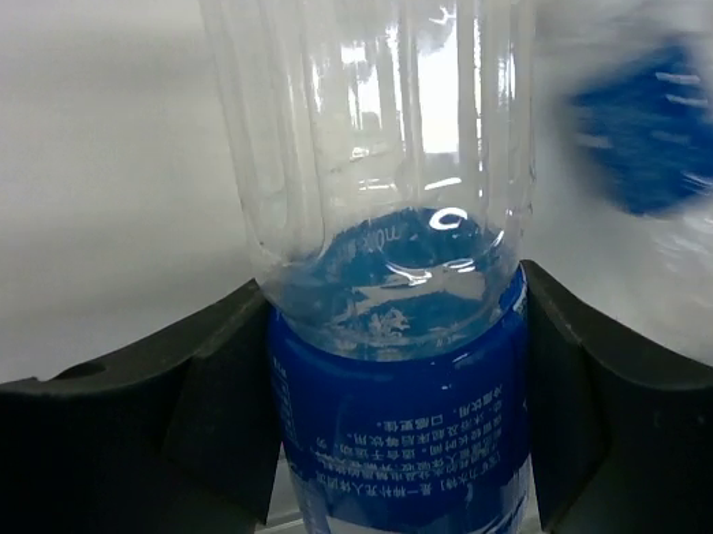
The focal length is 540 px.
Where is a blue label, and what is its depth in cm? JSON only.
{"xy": [400, 445], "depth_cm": 10.0}
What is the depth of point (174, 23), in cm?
21.5
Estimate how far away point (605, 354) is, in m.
0.081
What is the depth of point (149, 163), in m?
0.210
